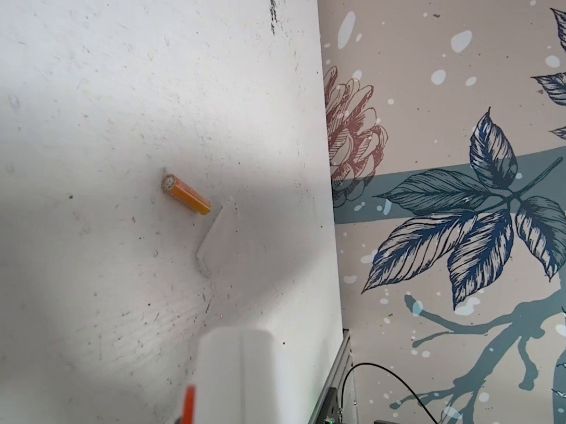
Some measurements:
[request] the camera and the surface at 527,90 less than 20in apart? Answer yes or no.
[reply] No.
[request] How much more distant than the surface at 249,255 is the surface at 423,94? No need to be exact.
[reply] Roughly 16in.
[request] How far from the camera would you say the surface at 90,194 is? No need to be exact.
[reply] Roughly 6in.
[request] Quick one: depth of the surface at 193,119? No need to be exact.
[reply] Roughly 10in.
